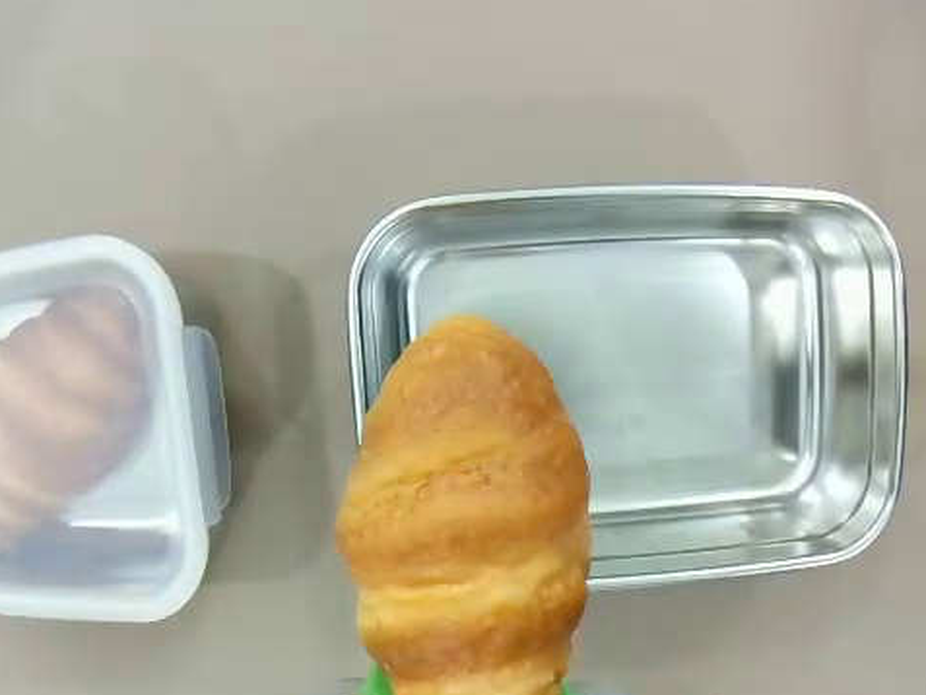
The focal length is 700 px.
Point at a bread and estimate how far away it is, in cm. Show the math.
Location: (463, 530)
Opposite edges: (360, 602), (583, 602)
Apparent size = 583 - 360 = 223 px
Physical size ≈ 3.5 cm
Distance = focal length * physical size / apparent size = 700 * 3.5 / 223 = 11.0 cm
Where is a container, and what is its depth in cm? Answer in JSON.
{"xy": [717, 327], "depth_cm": 26.1}
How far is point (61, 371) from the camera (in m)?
0.247
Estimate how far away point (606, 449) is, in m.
0.273
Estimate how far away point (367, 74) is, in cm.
24.6
